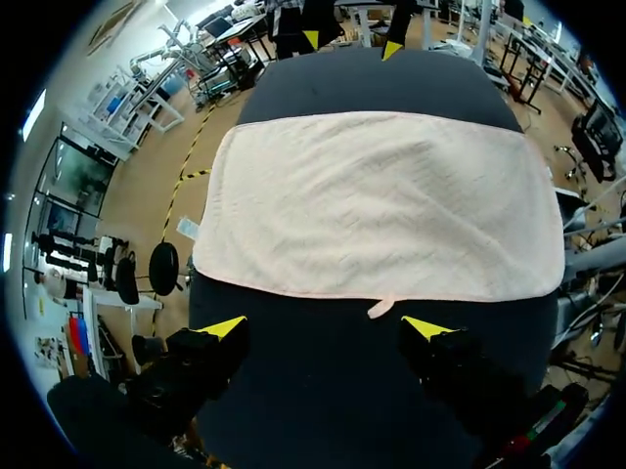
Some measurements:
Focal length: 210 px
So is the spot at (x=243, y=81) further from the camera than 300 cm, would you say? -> No
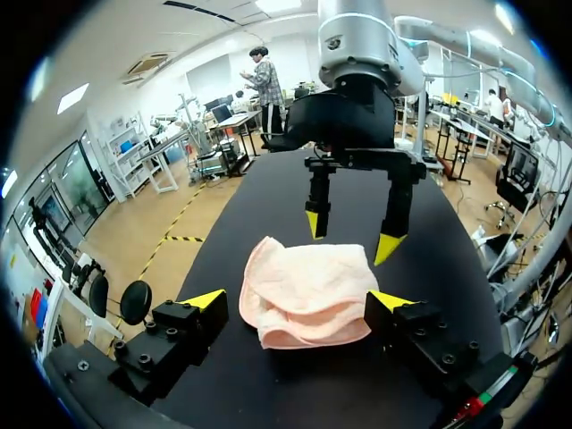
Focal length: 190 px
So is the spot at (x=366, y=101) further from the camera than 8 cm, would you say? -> Yes
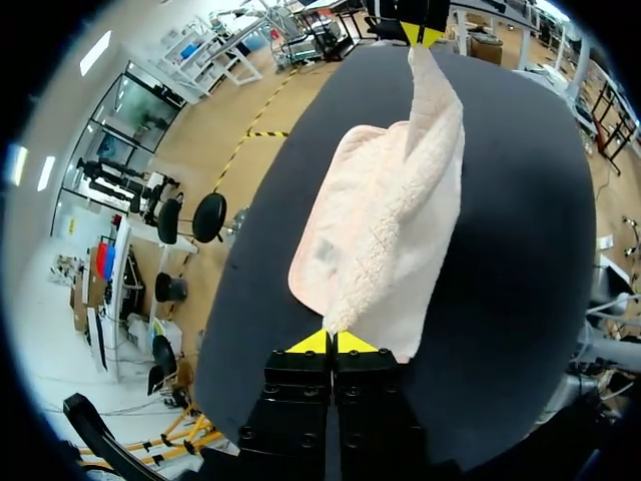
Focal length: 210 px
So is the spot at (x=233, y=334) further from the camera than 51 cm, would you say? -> No
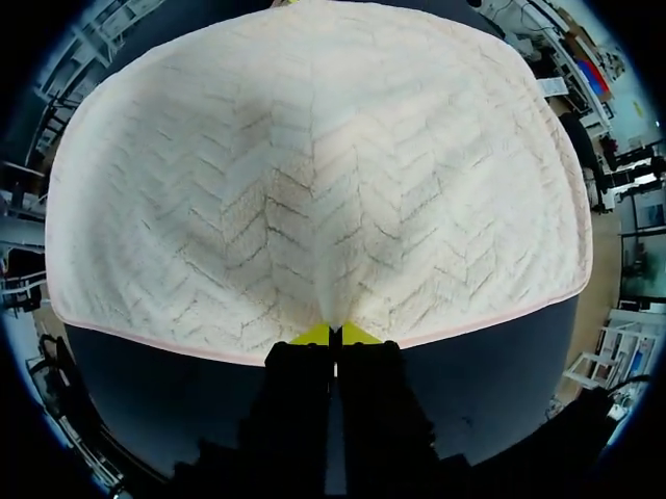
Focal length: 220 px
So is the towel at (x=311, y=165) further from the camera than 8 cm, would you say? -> Yes
